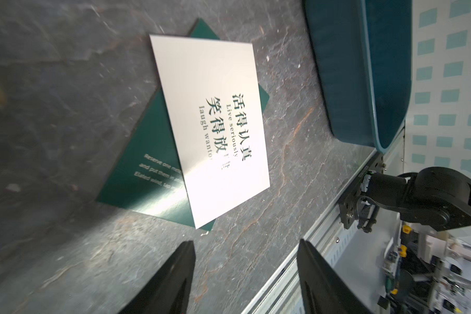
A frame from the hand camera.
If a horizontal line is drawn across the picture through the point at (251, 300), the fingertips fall above it.
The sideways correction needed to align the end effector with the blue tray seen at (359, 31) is 0.113 metres right.
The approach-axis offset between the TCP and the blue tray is 0.141 metres.
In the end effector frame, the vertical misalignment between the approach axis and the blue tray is 0.110 metres up.
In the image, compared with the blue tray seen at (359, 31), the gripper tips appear lower.
